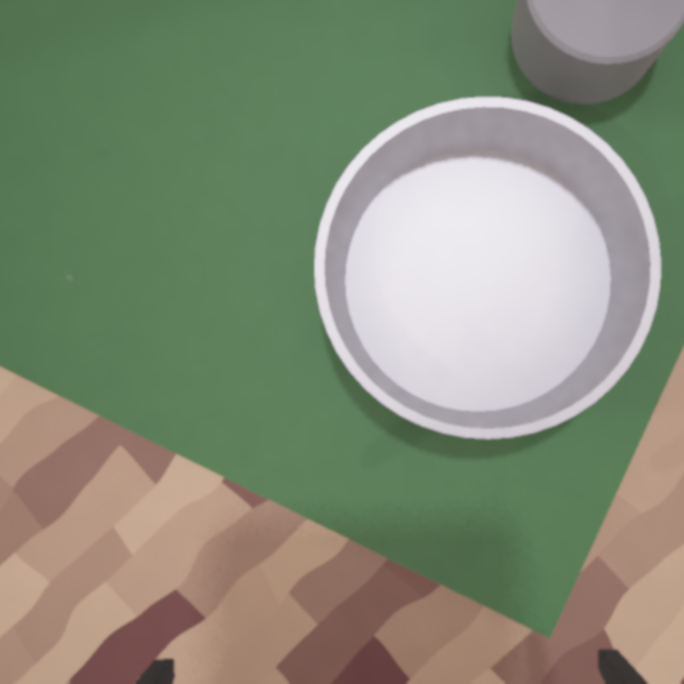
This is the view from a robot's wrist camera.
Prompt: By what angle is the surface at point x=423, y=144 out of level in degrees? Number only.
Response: 80

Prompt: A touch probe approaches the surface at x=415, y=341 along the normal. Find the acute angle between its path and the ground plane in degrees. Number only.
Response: 90

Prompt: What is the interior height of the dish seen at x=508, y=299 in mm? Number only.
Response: 20

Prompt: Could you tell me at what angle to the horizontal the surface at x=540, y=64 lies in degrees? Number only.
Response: 90

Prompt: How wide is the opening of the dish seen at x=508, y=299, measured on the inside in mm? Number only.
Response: 73

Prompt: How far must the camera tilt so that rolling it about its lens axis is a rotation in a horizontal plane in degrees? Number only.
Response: 7

